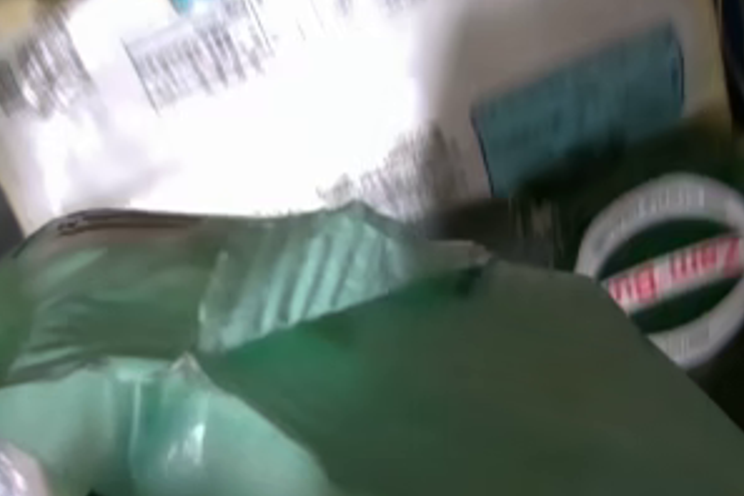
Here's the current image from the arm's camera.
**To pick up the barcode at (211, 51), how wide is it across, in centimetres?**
~1.9 cm

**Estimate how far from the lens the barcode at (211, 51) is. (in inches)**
~7.8 in

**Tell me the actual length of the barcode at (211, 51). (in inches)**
~1.3 in

